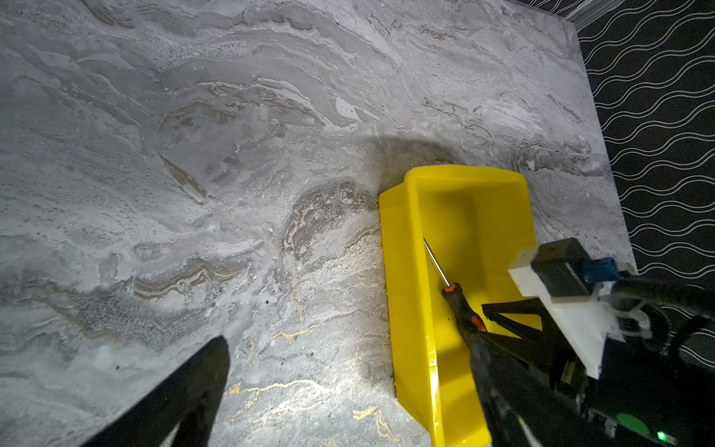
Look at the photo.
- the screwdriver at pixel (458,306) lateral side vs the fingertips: right
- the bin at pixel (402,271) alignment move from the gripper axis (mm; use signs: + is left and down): -53, 75
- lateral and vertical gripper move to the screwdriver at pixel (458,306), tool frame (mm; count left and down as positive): -132, 144
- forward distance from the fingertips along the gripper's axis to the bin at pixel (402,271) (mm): 140
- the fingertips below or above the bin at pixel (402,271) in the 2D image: below
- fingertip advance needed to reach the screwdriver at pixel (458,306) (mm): 162
